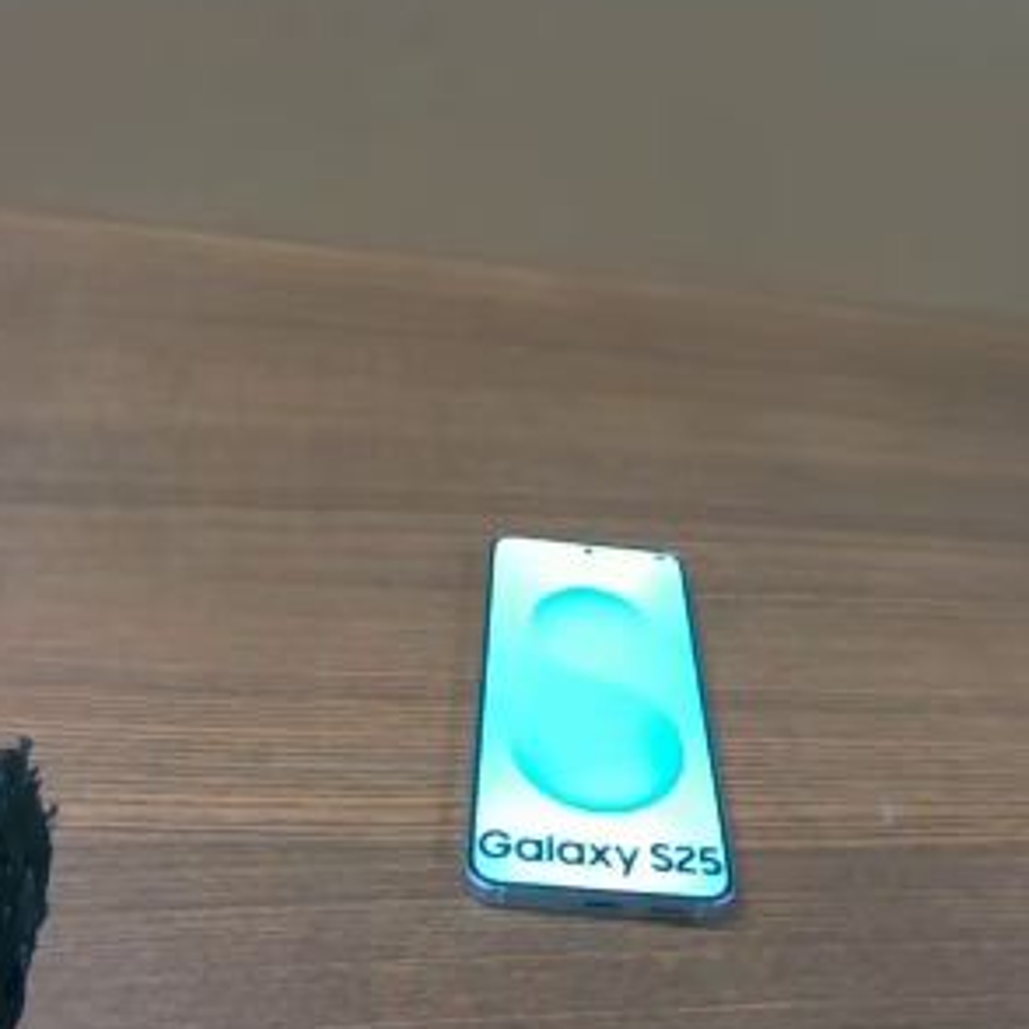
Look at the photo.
Operator: Tell me the width of the phone in the real world. A rough figure will do. Say it as you would aloud.
Robot: Seventy millimetres.
Operator: What's the range from the camera to the phone? A rough figure will do. Say it as you would aloud.
Robot: Three hundred eight millimetres.
